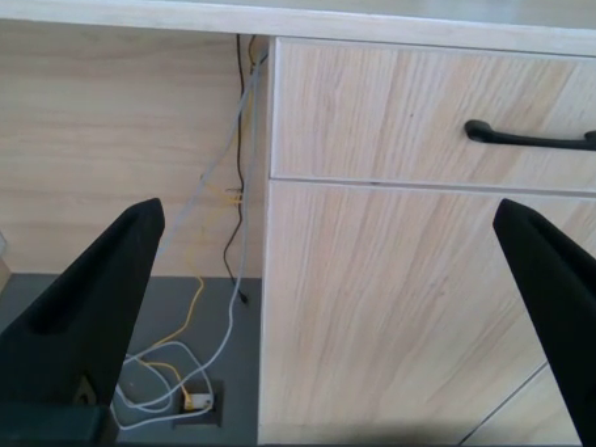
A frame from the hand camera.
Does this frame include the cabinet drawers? Yes.
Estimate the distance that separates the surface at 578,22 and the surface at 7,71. 928 mm.
